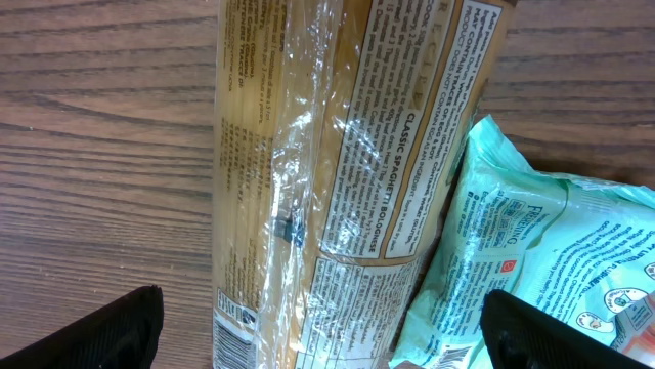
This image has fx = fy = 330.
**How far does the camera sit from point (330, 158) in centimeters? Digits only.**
9.0

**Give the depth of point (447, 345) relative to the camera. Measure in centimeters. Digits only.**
14.0

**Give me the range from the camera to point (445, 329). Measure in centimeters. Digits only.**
13.5

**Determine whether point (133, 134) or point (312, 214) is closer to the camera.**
point (312, 214)

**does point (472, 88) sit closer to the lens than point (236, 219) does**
yes

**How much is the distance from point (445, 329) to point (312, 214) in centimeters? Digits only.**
8.2

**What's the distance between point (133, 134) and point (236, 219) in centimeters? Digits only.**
6.3

